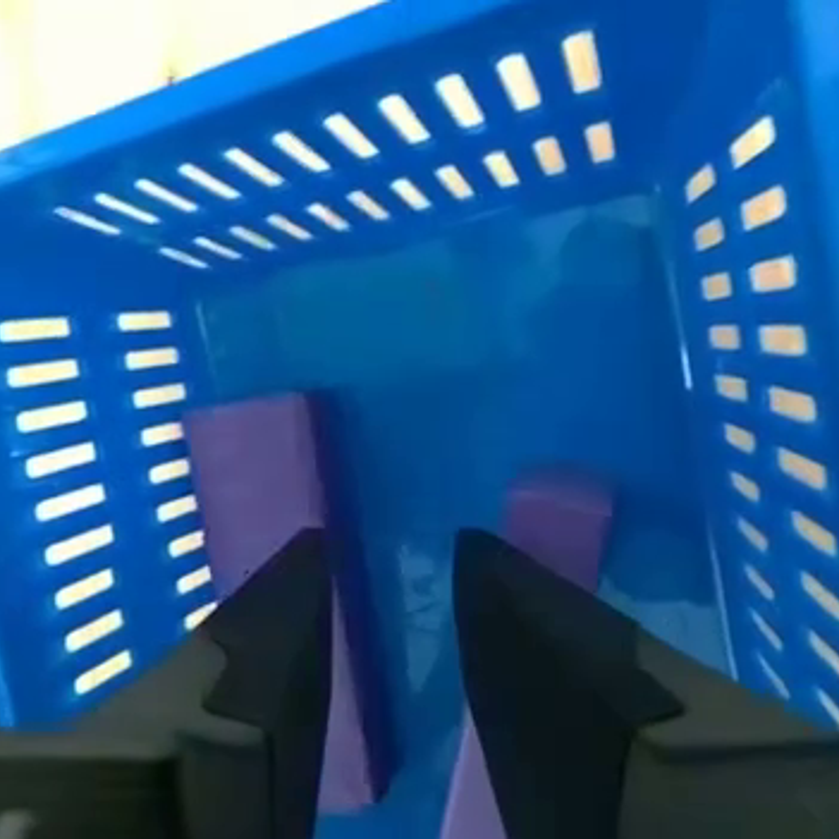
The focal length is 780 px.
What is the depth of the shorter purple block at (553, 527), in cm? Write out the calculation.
Actual span ≈ 1.4 cm
Endpoints: (505, 517), (606, 538)
Apparent span = √((606 − 505)² + (538 − 517)²) = 103 px
Distance from the camera = focal length × actual span / apparent span = 780 × 1.4 / 103 = 10.6 cm
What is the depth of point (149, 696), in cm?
6.1
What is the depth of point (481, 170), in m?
0.113
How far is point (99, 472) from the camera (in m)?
0.126
